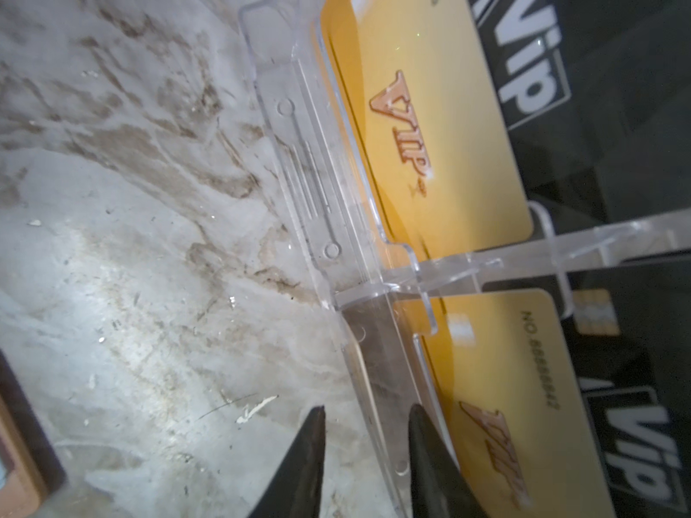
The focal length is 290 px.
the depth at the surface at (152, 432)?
0.127 meters.
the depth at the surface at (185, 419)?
0.128 meters.
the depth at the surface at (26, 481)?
0.118 meters.
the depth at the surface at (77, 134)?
0.124 meters.
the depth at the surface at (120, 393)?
0.126 meters.
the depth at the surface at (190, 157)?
0.127 meters.
